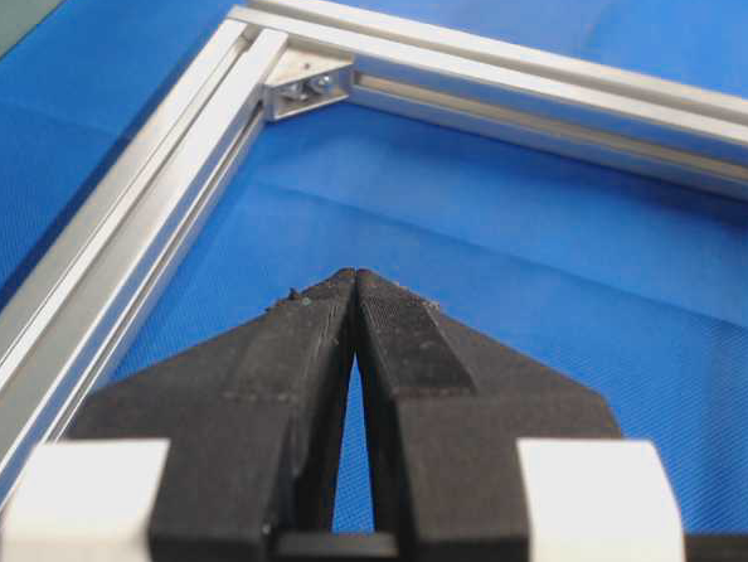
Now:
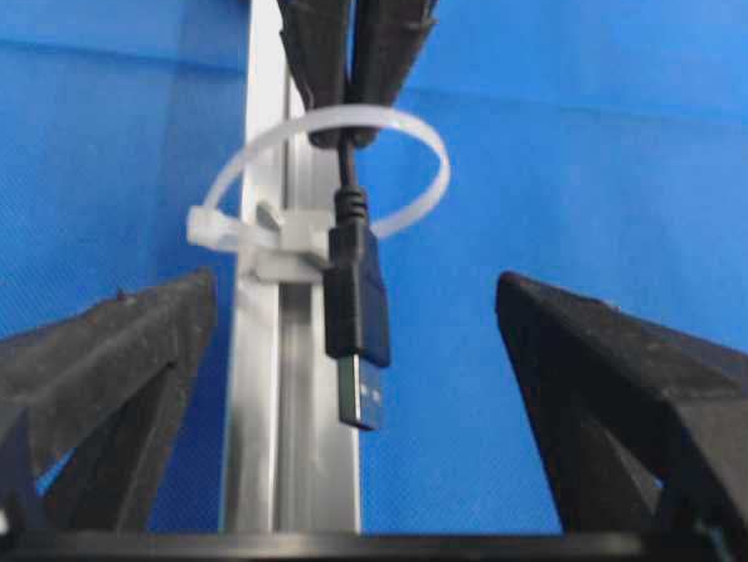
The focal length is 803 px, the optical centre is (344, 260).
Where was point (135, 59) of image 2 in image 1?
[742, 330]
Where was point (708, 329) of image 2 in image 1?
out of view
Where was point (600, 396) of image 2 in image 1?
on the gripper
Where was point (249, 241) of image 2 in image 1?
out of view
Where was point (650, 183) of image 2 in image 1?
out of view
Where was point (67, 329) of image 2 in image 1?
on the gripper
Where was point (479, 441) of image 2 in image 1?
out of view
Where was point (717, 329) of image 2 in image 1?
out of view
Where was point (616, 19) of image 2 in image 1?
out of view
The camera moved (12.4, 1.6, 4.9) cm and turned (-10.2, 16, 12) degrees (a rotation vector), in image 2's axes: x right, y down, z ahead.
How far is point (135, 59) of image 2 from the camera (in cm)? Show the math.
Match in image 1: (742, 330)
Lens distortion: small
Without the rotation = (742, 330) rotated by (10.2, -16, -12) degrees = (485, 132)
Shift in x = 485 - 135 = 350 px
Pixels from centre = 485 - 344 = 141 px
Depth = (focal length * move right - pixels from centre * move ahead) / shift = (803 * 12.4 - 141 * 4.9) / 350 = (9957.2 - 690.9) / 350 = 9266.3 / 350 = 26.5 cm
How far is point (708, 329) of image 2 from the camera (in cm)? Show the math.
Match in image 1: out of view, so can't triangulate
Estimated depth: about 24.0 cm
